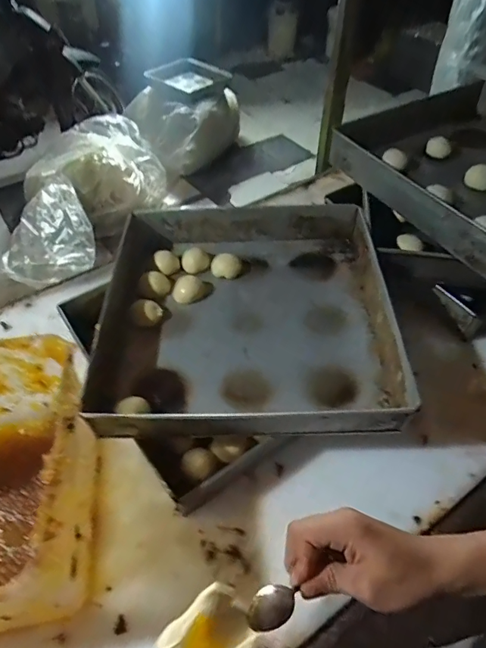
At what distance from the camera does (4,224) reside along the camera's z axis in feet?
8.421

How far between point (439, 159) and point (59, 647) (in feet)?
3.259

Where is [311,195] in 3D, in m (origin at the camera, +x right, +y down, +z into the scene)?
(0.168, -0.317, 1.069)

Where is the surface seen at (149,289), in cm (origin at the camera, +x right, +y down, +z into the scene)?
(-15.9, -5.8, 73.6)

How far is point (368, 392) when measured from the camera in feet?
1.969

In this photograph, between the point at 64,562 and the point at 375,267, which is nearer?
the point at 64,562

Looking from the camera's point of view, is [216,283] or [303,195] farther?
[303,195]

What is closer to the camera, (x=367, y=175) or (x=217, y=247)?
(x=367, y=175)

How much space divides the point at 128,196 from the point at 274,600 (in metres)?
2.347

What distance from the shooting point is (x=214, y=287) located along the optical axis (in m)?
0.753

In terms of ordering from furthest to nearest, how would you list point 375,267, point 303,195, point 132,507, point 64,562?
1. point 303,195
2. point 375,267
3. point 132,507
4. point 64,562

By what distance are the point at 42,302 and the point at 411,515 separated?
2.360 ft

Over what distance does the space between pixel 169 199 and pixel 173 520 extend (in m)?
2.242

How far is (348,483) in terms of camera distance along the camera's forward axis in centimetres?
59.6

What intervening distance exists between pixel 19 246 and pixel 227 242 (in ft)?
5.141

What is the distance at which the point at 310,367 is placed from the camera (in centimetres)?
61.8

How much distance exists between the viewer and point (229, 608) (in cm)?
34.1

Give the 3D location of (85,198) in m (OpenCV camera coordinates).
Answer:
(-0.870, -0.692, 2.393)

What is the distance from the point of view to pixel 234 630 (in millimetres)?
333

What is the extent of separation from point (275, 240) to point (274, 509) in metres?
0.460

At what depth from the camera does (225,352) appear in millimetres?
647

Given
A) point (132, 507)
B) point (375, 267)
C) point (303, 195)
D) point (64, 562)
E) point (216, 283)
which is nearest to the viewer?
point (64, 562)

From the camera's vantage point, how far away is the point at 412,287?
0.748 metres
